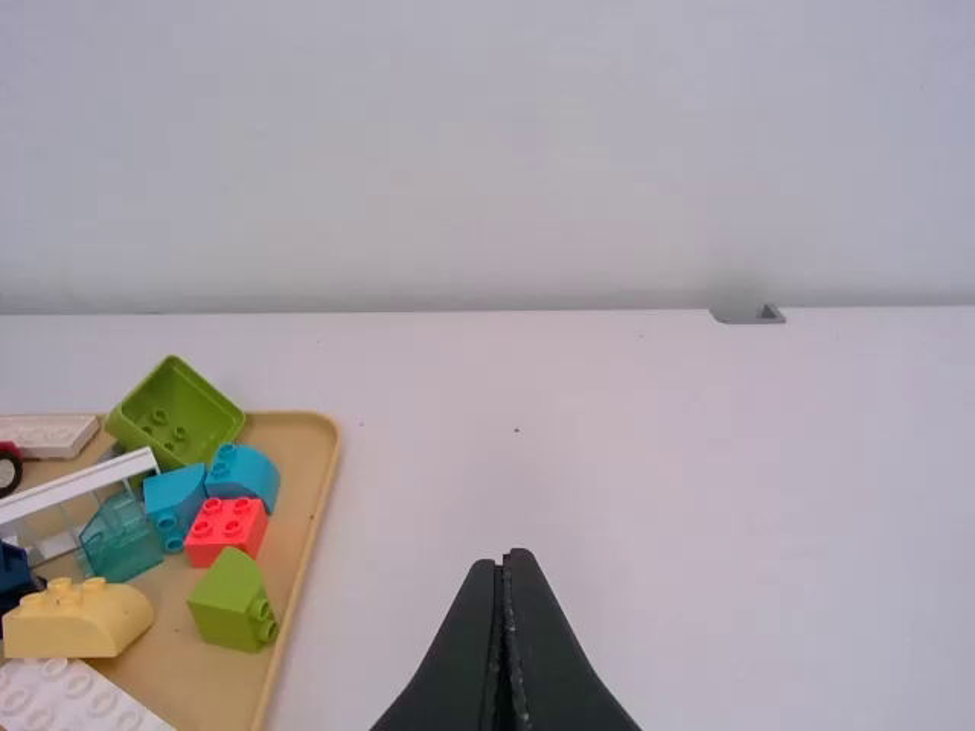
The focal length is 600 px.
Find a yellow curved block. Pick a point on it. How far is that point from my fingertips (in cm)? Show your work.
Where the fingertips would meet: pixel (503, 587), depth ≈ 9.5 cm
Yellow curved block: pixel (93, 617), depth ≈ 25.9 cm
Ahead = object depth - fingertip depth = 25.9 - 9.5 = 16.4 cm
Right of the fingertips ≈ -17.9 cm
Down from the fingertips ≈ 7.4 cm
Distance = √(ahead² + right² + down²) = √(16.4² + (-17.9)² + 7.4²) = 25.4 cm
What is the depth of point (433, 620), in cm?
29.1
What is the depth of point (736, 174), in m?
0.531
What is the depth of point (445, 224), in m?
0.545
